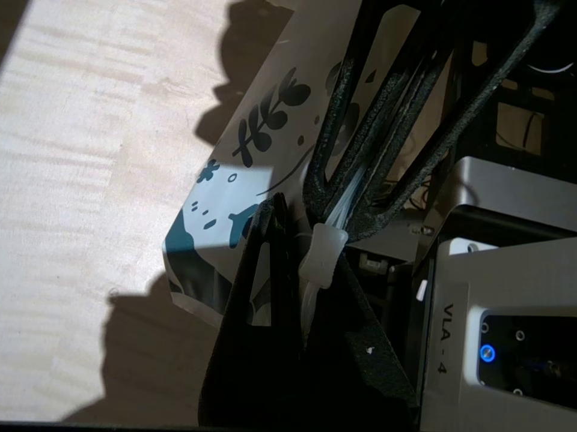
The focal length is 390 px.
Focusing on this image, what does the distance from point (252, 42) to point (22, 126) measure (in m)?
0.151

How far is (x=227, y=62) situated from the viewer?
0.828 feet

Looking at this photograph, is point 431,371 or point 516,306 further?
point 431,371

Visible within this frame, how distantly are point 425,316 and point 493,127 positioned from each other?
20.9 cm

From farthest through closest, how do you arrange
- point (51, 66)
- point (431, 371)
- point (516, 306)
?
point (431, 371)
point (516, 306)
point (51, 66)

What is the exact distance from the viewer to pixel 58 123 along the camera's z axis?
0.214m

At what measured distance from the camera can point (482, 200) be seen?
39.3cm

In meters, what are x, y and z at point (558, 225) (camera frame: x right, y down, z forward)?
(0.262, 0.010, 0.405)

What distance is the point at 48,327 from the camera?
0.625 ft

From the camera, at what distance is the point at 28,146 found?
0.677ft

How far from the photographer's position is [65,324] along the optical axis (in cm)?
19.3

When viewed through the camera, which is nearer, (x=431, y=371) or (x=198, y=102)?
(x=198, y=102)

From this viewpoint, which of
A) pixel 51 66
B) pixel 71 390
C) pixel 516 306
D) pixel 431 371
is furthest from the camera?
pixel 431 371

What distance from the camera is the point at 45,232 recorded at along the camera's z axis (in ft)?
0.655

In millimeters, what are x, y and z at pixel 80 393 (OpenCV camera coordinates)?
(-106, 91, 188)

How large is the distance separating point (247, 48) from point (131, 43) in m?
0.074

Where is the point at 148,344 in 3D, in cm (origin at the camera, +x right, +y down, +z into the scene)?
(-7.6, 6.9, 20.3)

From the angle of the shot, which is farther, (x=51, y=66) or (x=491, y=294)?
(x=491, y=294)

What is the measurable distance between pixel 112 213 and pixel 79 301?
5.0 centimetres

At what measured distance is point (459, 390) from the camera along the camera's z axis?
1.046 feet

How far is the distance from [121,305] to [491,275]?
27.4 cm

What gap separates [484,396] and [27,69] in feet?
1.225

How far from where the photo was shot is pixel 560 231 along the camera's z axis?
40.7cm
